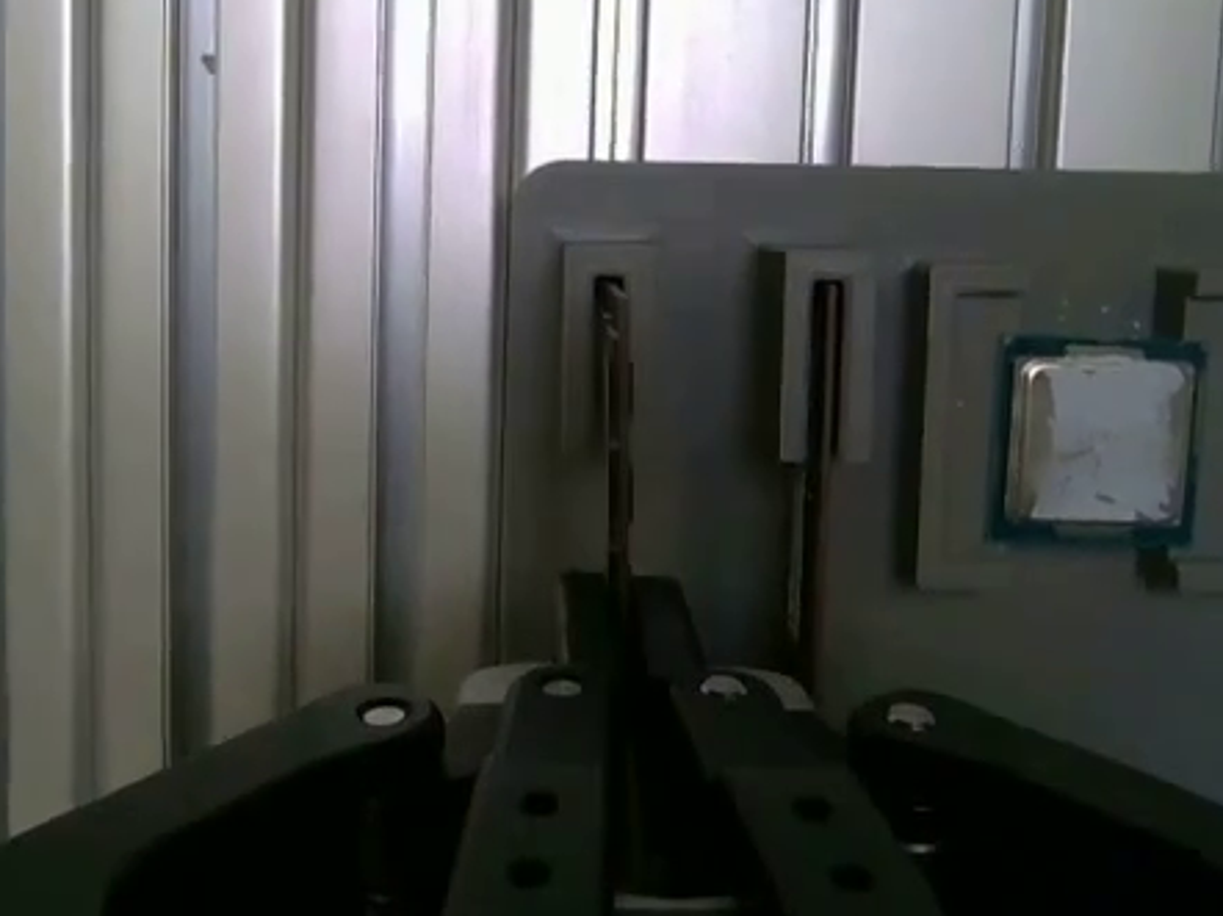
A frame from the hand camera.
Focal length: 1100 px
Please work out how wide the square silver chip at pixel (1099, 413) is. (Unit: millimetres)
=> About 32 mm
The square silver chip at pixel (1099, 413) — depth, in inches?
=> About 7.4 in
